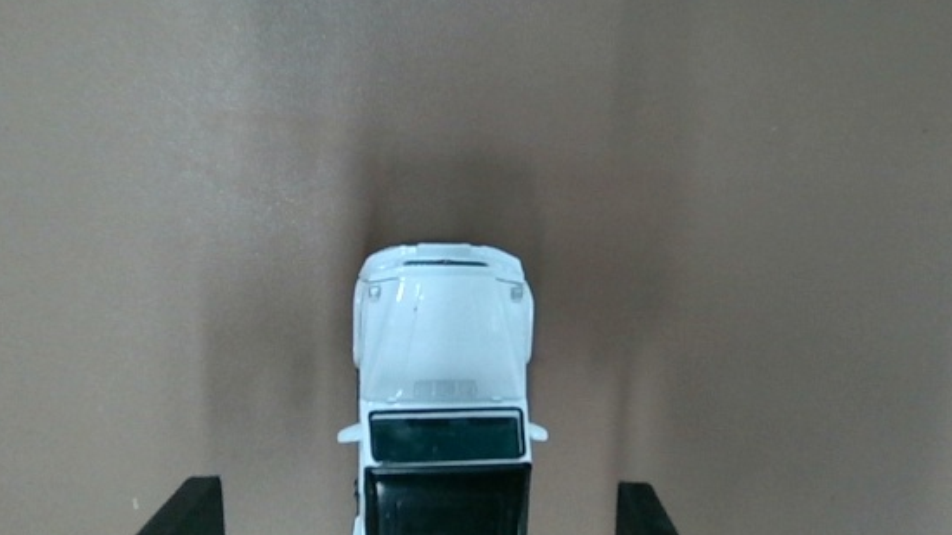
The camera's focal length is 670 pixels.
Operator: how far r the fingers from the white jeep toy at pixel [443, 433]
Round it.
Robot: I'd put it at 2 centimetres.
